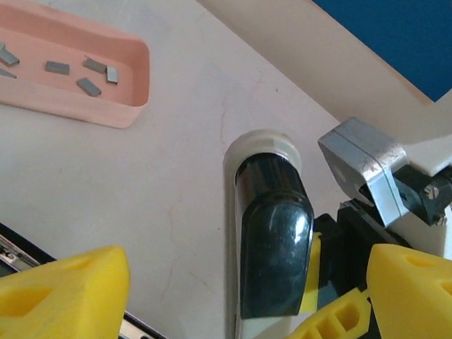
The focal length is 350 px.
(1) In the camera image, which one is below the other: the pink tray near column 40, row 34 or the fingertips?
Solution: the fingertips
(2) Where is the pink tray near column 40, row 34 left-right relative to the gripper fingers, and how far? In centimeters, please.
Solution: left by 24.5
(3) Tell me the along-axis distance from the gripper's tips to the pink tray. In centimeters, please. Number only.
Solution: 35.3
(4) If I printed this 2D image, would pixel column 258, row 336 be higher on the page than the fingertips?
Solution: no
